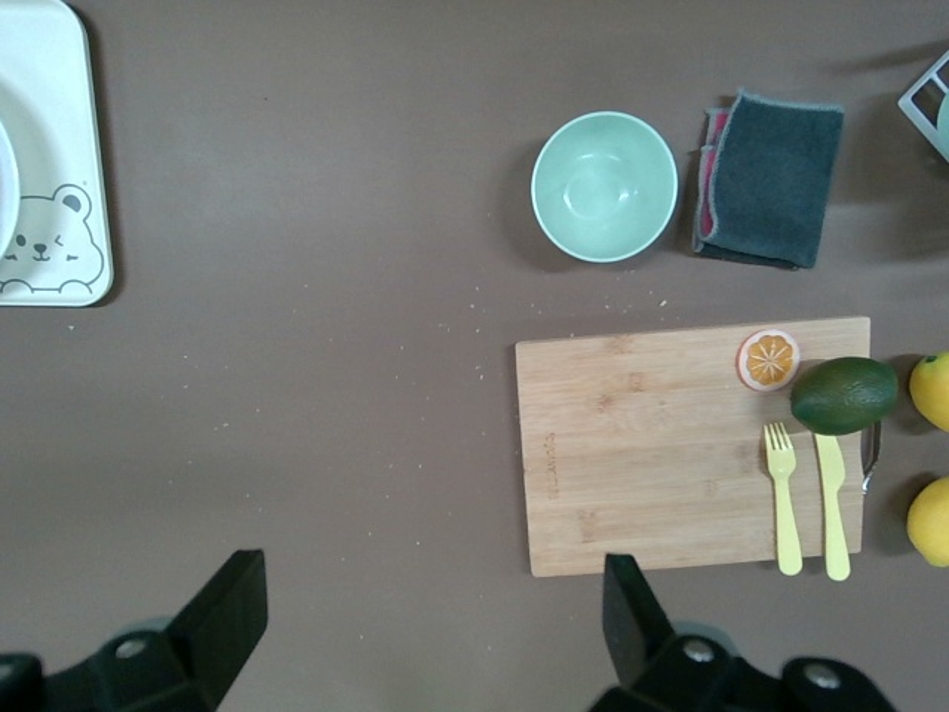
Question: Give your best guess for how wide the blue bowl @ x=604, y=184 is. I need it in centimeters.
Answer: 12 cm

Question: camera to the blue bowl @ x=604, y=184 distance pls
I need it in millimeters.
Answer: 507 mm

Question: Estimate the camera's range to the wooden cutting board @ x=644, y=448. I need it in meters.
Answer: 0.55 m

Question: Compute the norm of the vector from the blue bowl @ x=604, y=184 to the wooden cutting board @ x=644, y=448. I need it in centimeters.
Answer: 25 cm

